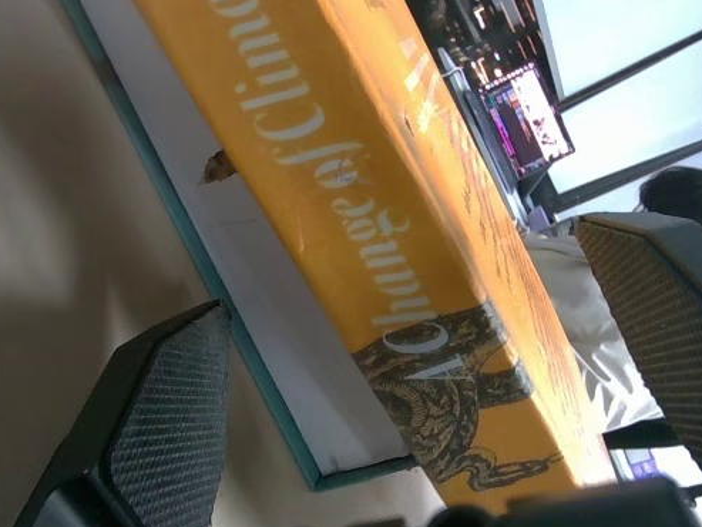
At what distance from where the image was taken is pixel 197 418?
0.088 metres

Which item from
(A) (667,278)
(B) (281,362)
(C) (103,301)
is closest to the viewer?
(A) (667,278)

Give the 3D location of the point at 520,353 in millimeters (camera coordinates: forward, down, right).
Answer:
(102, 16, 31)

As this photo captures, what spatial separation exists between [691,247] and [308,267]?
0.056 metres

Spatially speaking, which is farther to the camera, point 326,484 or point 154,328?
point 326,484

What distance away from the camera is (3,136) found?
94mm

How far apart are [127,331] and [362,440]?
0.069 m

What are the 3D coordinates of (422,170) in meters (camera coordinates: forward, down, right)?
(0.088, -0.015, 0.011)

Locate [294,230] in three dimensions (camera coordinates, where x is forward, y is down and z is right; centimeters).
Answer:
(9.0, -0.5, -0.9)

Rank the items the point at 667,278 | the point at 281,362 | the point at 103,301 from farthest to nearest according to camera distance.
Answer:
1. the point at 281,362
2. the point at 103,301
3. the point at 667,278

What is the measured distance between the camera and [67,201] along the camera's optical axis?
0.339ft

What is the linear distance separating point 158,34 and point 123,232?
48 millimetres

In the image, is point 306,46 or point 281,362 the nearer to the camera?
point 306,46

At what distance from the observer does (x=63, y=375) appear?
0.302 ft

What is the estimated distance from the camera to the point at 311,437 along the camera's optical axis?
151mm

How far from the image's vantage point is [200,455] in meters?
0.086

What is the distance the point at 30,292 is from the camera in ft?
0.297

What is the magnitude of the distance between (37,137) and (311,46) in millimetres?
56

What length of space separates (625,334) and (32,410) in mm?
95

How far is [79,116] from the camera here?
0.113 metres

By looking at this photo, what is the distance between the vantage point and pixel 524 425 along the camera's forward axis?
4.13 inches
